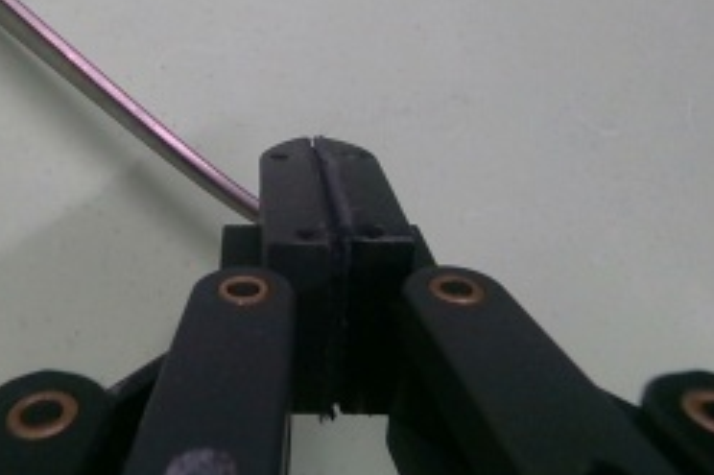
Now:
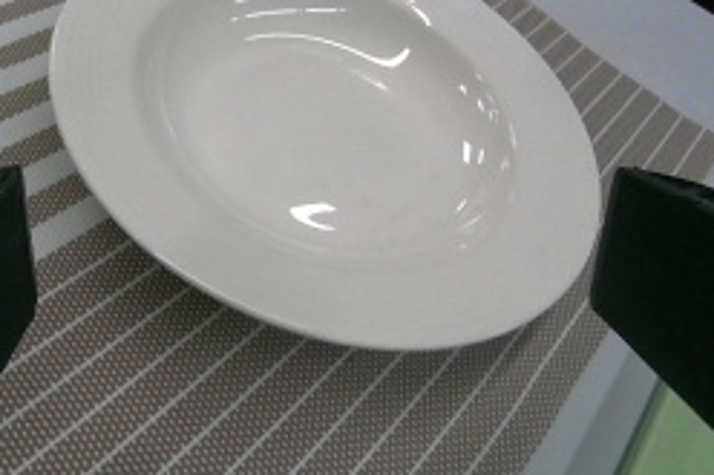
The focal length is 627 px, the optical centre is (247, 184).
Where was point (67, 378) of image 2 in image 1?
out of view
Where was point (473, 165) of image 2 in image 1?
out of view
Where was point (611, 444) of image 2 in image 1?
out of view
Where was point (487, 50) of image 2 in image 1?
out of view
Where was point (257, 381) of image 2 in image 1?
out of view
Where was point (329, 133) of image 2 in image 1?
out of view
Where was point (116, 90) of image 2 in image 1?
out of view
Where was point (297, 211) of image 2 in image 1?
out of view
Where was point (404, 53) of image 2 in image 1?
out of view
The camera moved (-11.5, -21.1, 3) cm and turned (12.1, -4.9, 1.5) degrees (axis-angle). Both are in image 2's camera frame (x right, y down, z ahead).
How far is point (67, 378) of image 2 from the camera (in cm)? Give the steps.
In image 1: out of view, so can't triangulate
Depth by eye ≈ 18.5 cm
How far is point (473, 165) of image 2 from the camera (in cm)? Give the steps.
In image 1: out of view, so can't triangulate
Depth by eye ≈ 25.7 cm
